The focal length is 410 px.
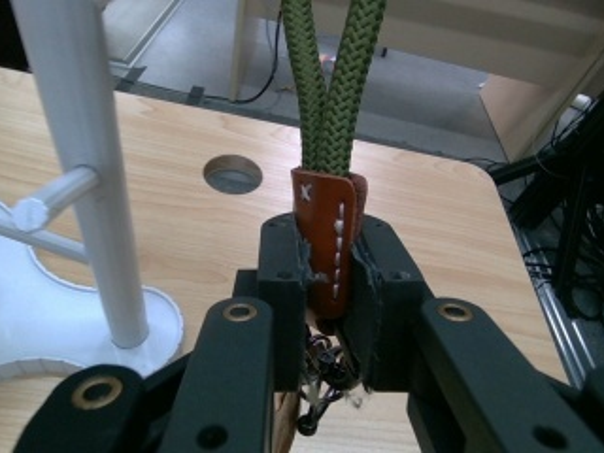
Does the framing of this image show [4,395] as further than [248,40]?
No

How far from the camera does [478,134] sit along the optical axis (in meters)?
1.774

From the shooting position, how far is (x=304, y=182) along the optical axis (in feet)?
0.293

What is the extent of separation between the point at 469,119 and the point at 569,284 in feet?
2.959

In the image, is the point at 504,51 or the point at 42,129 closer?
the point at 42,129

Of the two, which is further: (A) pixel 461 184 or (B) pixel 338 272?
(A) pixel 461 184

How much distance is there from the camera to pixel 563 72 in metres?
1.394

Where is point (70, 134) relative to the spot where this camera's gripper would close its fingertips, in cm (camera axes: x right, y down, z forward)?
(-7.4, -3.4, 0.6)

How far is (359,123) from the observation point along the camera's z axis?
5.426 ft

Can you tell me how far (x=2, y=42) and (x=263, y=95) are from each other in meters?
0.884

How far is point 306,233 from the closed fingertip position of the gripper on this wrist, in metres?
0.021

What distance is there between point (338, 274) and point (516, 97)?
1.892 metres

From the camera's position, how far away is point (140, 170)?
326 mm

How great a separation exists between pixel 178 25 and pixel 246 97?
65.9 centimetres

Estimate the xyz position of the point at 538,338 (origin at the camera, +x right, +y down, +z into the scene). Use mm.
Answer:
(168, 80, 295)

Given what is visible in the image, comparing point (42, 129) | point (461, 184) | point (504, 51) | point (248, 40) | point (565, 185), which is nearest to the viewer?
point (42, 129)

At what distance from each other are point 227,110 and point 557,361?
1464mm

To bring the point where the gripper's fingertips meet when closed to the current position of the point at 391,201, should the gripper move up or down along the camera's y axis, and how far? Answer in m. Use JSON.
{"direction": "up", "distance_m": 0.029}

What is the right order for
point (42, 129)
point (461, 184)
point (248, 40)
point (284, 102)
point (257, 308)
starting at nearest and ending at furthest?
1. point (257, 308)
2. point (42, 129)
3. point (461, 184)
4. point (248, 40)
5. point (284, 102)

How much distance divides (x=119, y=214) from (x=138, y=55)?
1.823 m

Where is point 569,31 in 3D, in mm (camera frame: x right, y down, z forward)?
(837, -613, 1301)

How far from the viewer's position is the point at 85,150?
0.403ft

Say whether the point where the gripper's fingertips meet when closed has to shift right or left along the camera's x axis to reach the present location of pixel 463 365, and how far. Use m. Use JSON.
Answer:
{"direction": "right", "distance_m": 0.018}

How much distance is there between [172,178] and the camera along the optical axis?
328 millimetres

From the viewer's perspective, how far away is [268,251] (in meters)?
0.085

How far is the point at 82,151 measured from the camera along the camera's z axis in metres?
0.123

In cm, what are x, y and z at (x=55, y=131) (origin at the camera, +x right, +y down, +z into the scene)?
(-7.3, -2.8, 11.9)
